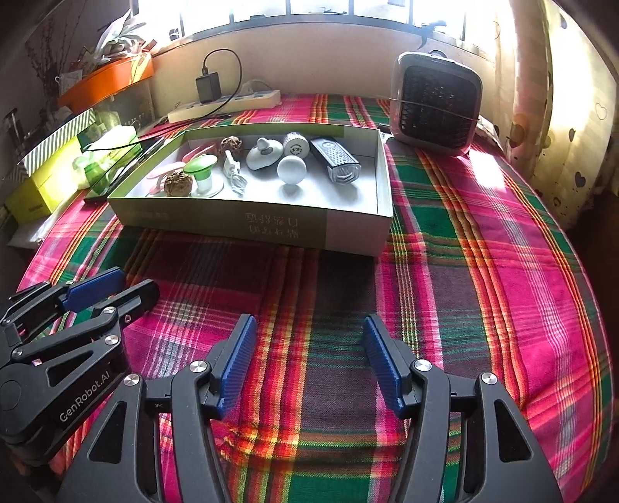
[request] From the viewpoint of someone facing the lens, which side is the grey portable heater on when compared to the white round gadget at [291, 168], right or left?
[reply] Left.
[request] When shrinking the frame from the left edge only, which survives the crop longest, the grey portable heater or the white round gadget?
[reply] The grey portable heater.
